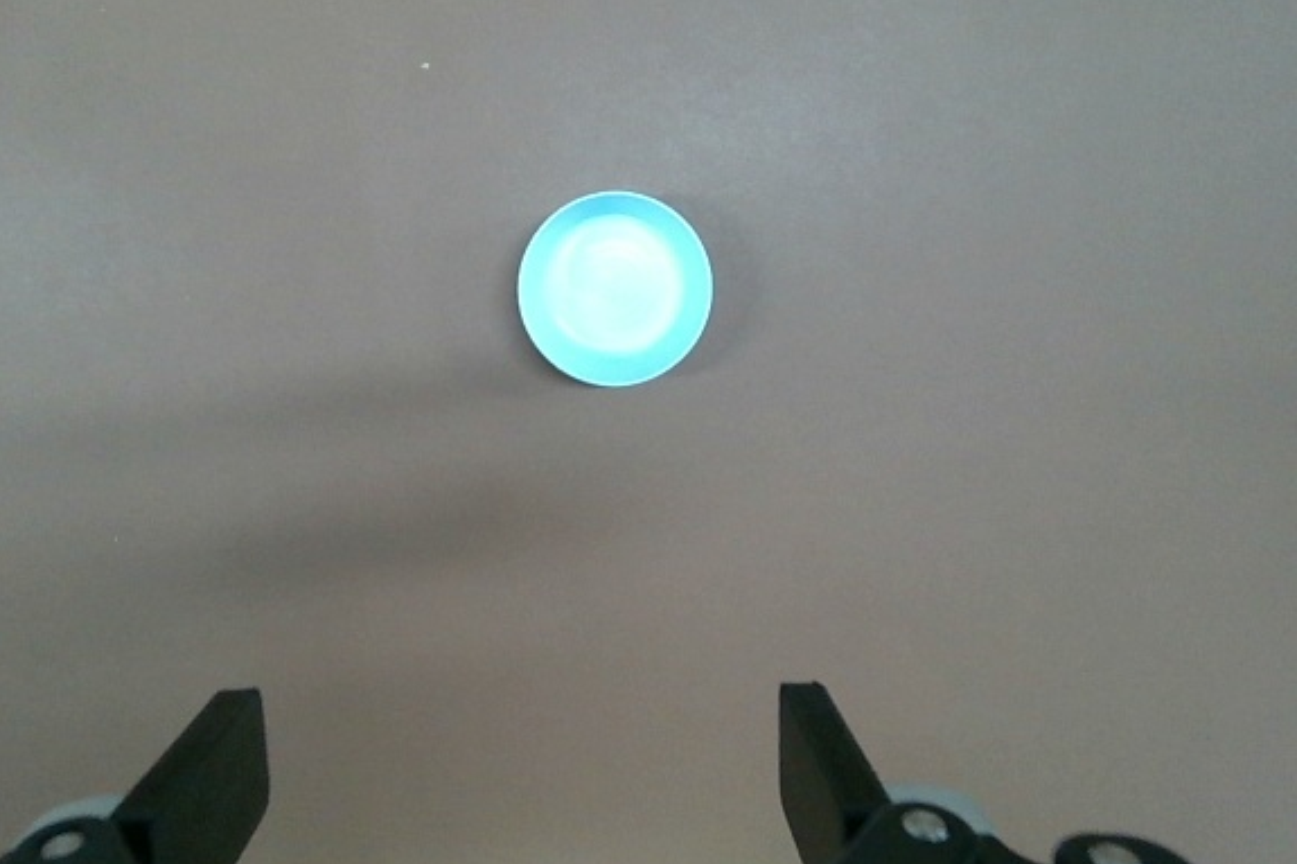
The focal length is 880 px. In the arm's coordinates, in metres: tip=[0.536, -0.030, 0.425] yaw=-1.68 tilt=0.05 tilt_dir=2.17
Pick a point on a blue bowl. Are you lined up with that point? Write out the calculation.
Blue bowl: pixel (612, 294)
Going straight down, the gripper lands at: (580, 383)
Error right in the image: about 0.021 m
Error up in the image: about 0.056 m
Image right, in the arm's axes = (cos(yaw), sin(yaw)) = (cos(-1.68), sin(-1.68)) = (-0.109, -0.994)
Image up, in the arm's axes = (-sin(yaw), cos(yaw)) = (0.994, -0.109)
Move = error right * image right + error up * image up = 0.021 * (-0.109, -0.994) + 0.056 * (0.994, -0.109) = (0.053, -0.027) m
Target = tip + move = (0.536, -0.030) + (0.053, -0.027) = (0.589, -0.057) m
Distance to move = sqrt(0.053^2 + (-0.027)^2) = 0.059 m
Lined up (within 0.02 m)? 0.059 >= 0.02, so no
